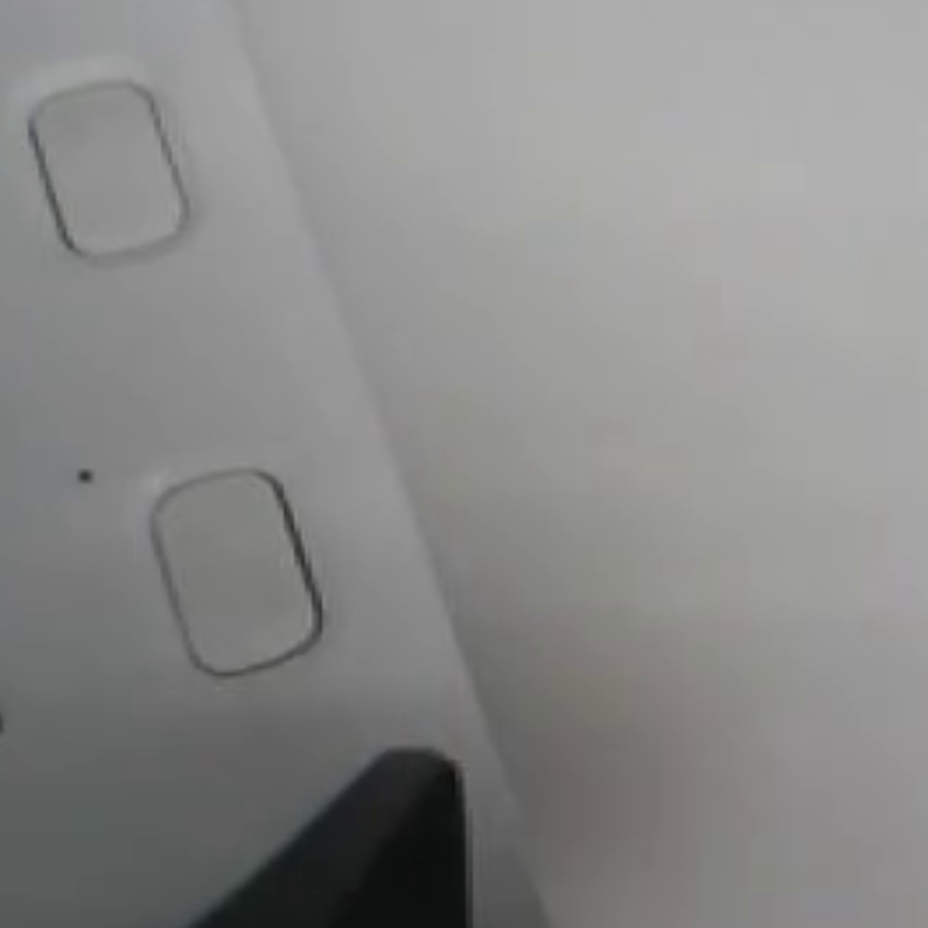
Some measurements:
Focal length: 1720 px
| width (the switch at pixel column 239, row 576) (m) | 0.011 |
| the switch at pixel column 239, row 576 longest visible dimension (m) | 0.017 |
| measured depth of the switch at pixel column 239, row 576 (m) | 0.145 |
